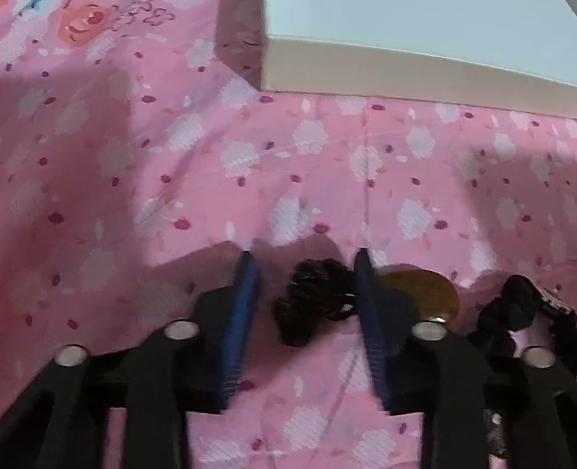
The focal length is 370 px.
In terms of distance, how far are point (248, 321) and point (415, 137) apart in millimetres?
112

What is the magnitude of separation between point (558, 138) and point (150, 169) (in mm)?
222

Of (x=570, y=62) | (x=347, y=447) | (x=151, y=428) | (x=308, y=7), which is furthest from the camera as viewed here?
(x=570, y=62)

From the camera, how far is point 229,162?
0.141 metres

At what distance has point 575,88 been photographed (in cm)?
14.9

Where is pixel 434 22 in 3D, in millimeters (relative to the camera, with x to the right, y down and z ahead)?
(89, -126, 187)

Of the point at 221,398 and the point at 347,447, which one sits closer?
the point at 221,398

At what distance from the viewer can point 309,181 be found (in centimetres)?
14.4

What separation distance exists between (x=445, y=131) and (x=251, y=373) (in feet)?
0.446

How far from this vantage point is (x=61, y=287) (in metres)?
0.115

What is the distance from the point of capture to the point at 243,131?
146 millimetres

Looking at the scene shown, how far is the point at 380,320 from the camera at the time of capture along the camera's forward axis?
87mm

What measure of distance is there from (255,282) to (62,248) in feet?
0.240

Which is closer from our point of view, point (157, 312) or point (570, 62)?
point (157, 312)

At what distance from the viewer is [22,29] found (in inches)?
4.85

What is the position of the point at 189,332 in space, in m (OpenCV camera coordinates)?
(-0.022, 0.023, 0.081)

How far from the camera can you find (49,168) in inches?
4.90
